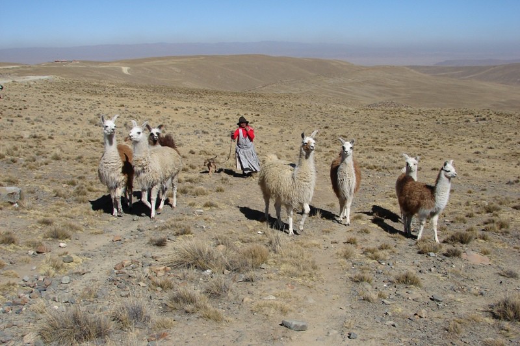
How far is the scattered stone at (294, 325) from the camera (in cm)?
498.4
